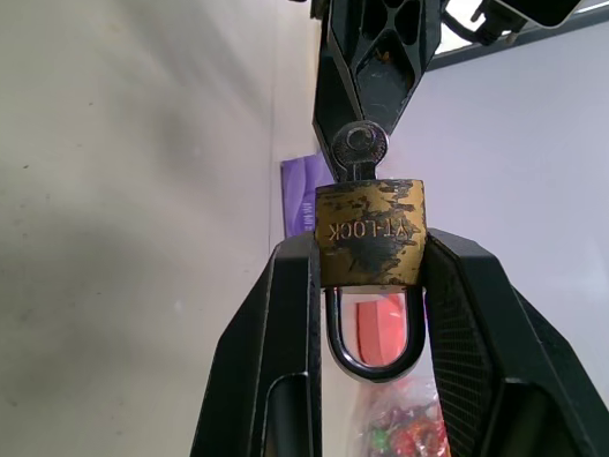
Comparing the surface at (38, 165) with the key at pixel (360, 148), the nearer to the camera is the key at pixel (360, 148).
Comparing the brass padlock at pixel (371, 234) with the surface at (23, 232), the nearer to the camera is the brass padlock at pixel (371, 234).
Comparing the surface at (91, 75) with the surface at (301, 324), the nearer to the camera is the surface at (301, 324).
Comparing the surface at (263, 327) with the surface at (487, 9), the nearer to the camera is the surface at (263, 327).
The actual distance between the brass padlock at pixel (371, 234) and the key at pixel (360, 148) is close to 2.2 cm.
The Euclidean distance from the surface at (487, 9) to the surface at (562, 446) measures 17.0 cm.
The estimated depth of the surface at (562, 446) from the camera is 5.6 cm.
